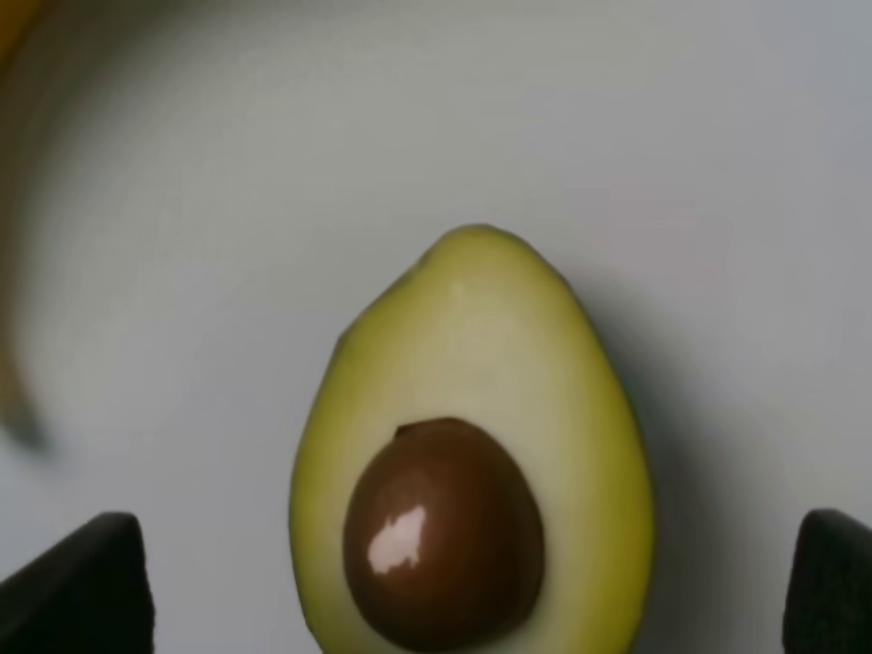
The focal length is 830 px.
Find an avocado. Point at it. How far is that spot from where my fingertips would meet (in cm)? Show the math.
Where the fingertips would meet: at (456, 534), depth ≈ 12.0 cm
Avocado: at (470, 511), depth ≈ 13.7 cm
Ahead = object depth − fingertip depth = 13.7 − 12.0 = 1.7 cm
Right of the fingertips ≈ 0.3 cm
Down from the fingertips ≈ 0.0 cm
Straight-line distance = √(ahead² + right² + down²) = √(1.7² + 0.3² + 0.0²) = 1.7 cm
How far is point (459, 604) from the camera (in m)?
0.136
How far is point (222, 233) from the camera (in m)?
0.176
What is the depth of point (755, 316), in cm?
17.3
